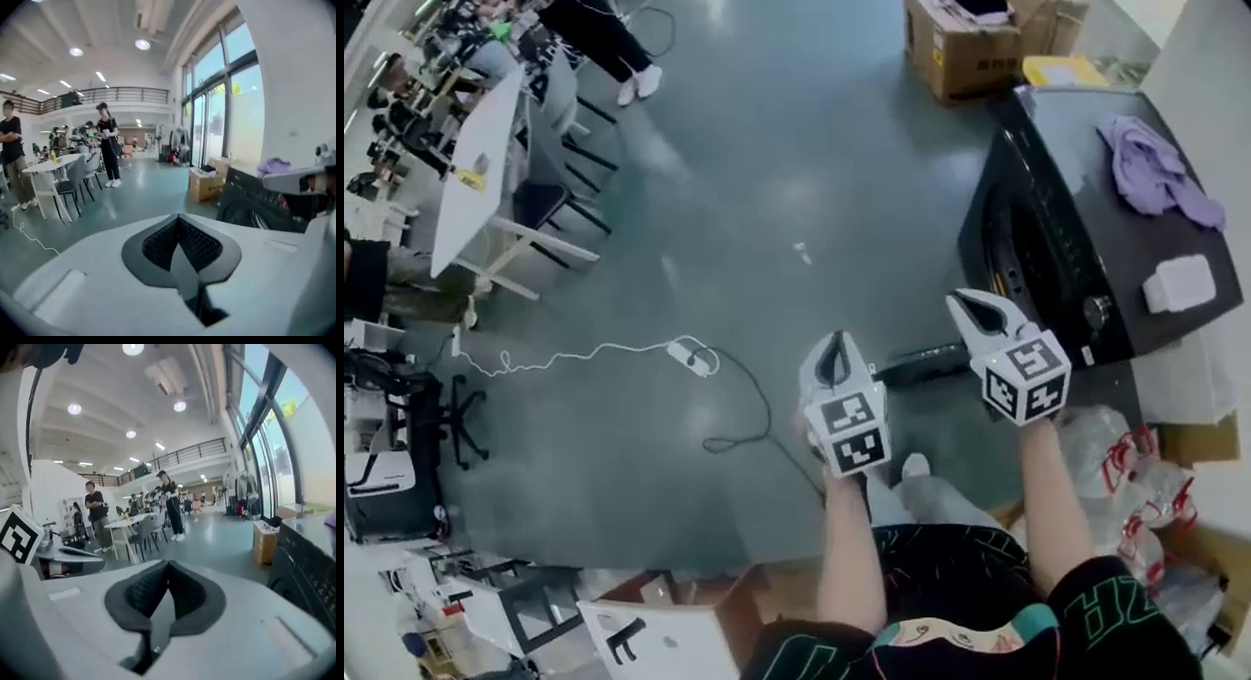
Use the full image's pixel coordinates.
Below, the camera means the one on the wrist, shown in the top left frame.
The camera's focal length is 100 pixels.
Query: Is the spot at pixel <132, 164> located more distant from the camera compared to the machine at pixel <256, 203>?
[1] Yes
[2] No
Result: 1
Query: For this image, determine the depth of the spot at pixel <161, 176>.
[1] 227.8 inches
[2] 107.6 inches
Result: 2
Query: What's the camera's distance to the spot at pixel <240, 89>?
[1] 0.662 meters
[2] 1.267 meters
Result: 2
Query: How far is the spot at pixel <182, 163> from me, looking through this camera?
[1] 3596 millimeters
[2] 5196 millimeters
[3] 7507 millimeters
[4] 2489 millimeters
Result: 1
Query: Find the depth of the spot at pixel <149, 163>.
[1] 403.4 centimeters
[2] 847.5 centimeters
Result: 1
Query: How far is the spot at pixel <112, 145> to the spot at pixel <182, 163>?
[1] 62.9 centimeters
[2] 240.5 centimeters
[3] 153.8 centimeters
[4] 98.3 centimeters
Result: 2
